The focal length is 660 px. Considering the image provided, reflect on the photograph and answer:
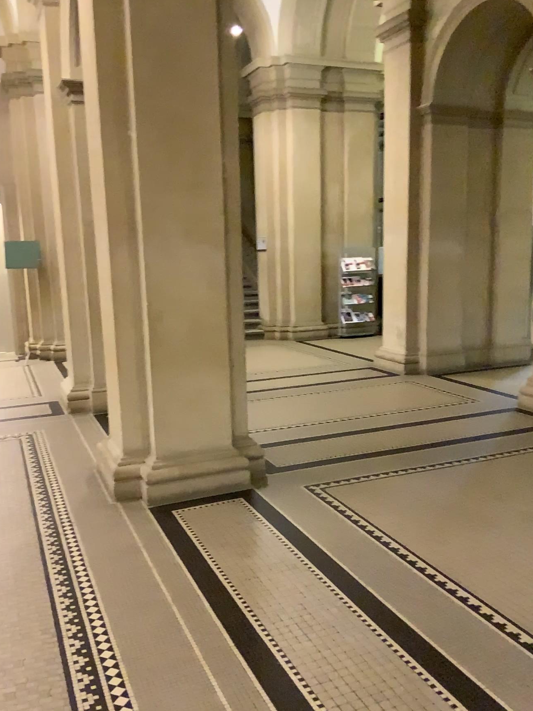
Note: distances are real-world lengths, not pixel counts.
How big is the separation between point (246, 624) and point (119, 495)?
5.96 ft

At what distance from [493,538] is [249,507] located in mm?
1459

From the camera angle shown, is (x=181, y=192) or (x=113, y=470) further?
(x=113, y=470)

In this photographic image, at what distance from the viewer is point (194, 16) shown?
3969 mm

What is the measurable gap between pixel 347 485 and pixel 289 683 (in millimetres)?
2081

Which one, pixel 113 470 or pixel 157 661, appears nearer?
pixel 157 661

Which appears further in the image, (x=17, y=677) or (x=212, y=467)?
(x=212, y=467)

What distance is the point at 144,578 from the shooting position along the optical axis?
10.6 feet

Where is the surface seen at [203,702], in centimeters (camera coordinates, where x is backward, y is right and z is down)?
(-237, -23, 125)

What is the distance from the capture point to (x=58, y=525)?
3.89m

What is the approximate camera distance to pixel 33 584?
3.21 metres

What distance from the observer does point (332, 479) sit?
456 cm

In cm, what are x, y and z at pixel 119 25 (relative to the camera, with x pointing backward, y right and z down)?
(-387, -87, -195)

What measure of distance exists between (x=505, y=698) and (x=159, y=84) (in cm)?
364

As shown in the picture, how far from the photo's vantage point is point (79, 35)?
14.2ft

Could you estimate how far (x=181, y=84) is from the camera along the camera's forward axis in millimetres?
4017

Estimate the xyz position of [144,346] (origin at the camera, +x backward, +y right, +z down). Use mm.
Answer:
(-4294, -799, -56)

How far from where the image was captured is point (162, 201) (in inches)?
162

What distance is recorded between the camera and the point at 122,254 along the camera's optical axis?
13.6 feet

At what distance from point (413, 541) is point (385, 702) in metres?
1.30

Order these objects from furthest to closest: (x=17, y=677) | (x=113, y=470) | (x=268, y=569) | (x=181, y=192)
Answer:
(x=113, y=470), (x=181, y=192), (x=268, y=569), (x=17, y=677)

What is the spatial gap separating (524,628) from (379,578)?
2.27ft

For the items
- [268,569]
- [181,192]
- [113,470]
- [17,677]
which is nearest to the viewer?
[17,677]
